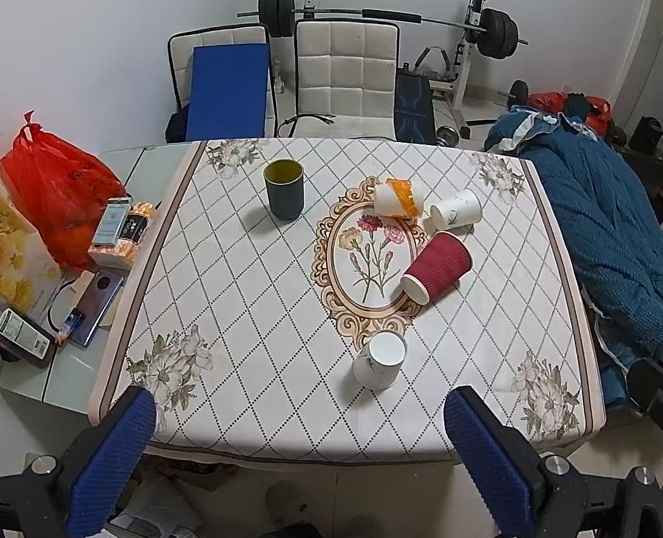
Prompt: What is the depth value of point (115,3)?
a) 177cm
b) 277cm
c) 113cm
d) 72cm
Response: d

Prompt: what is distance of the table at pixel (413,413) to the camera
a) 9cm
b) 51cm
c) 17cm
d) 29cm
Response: b

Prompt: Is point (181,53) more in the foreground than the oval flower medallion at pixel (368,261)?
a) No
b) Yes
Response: a

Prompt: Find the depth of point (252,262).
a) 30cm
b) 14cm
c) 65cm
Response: c

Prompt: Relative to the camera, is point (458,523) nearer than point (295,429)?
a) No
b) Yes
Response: a

